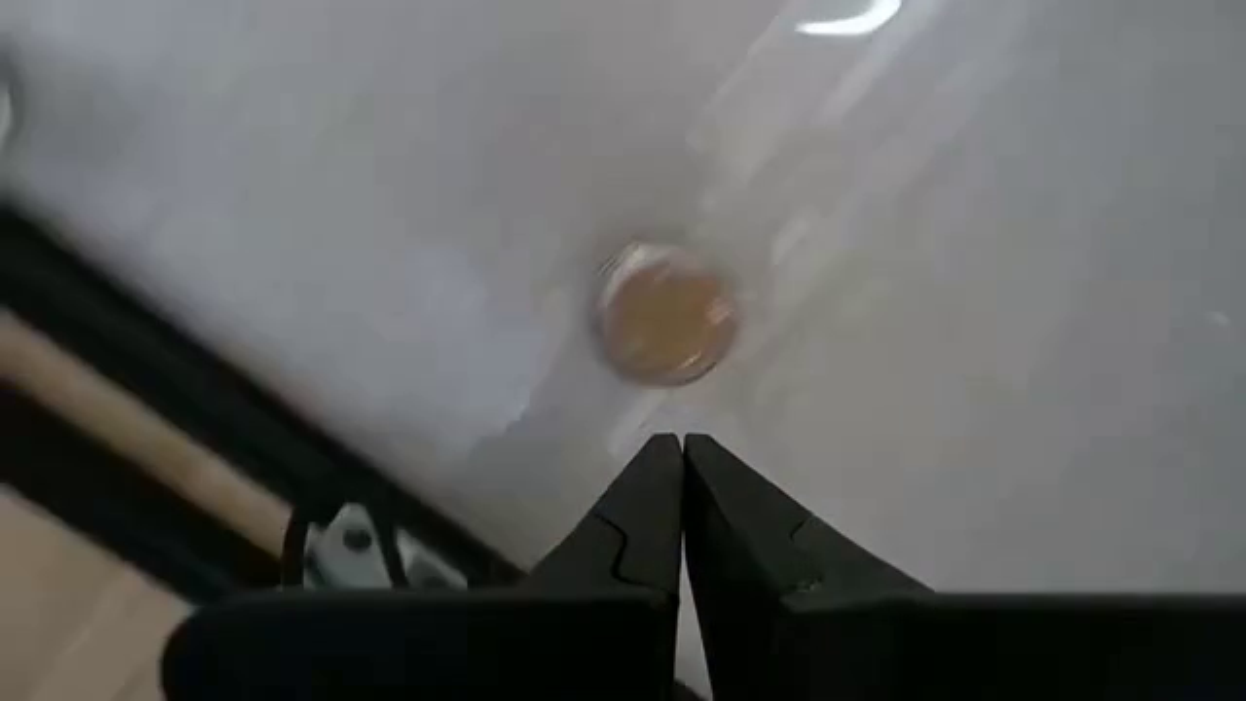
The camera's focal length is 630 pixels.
the small jar est. width: 5 centimeters
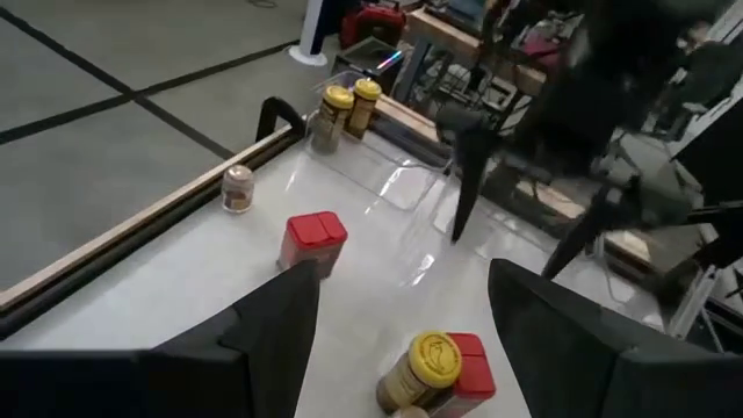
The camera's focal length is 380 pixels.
the little jar est. width: 4 centimeters
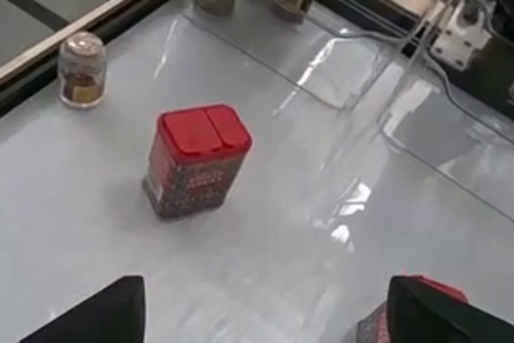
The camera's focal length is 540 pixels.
the red tin est. width: 7 centimeters
